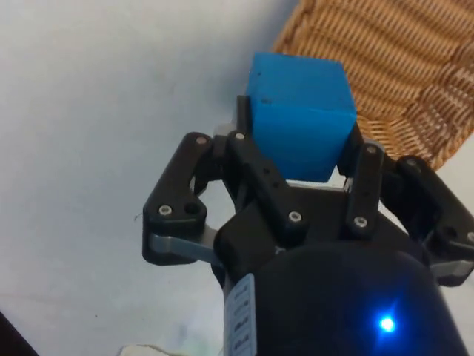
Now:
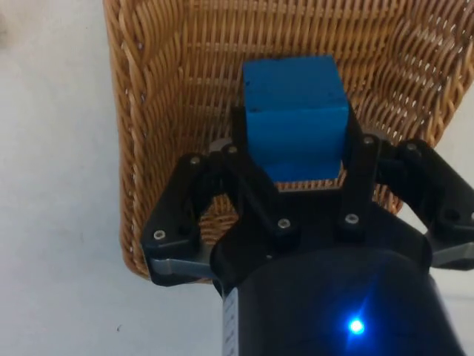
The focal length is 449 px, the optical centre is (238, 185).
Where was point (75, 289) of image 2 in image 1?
[128, 152]
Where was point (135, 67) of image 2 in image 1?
out of view
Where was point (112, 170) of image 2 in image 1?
[245, 17]
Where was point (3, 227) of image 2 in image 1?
[107, 48]
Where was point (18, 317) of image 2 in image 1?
[48, 171]
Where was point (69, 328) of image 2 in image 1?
[91, 201]
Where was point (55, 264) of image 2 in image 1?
[128, 113]
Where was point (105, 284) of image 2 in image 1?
[159, 155]
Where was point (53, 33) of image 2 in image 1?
out of view
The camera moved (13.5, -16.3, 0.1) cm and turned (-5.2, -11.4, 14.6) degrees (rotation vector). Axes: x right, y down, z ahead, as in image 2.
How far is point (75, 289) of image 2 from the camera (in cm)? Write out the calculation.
In image 1: (128, 152)
Lens distortion: small
With the camera's turn undone = (128, 152) rotated by (5.2, 11.4, -14.6) degrees = (208, 130)
Disparity in y = 130 - 289 = -159 px
Pixels from centre = 130 - 185 = -55 px
Depth = (focal length * move down - pixels from centre * move ahead) / disparity = (449 * (-16.3) - (-55) * 0.1) / (-159) = (-7318.7 - (-5.5)) / (-159) = -7313.2 / (-159) = 46.0 cm
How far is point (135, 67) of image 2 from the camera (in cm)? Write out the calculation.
In image 1: out of view, so can't triangulate
Estimated depth ~ 22.3 cm
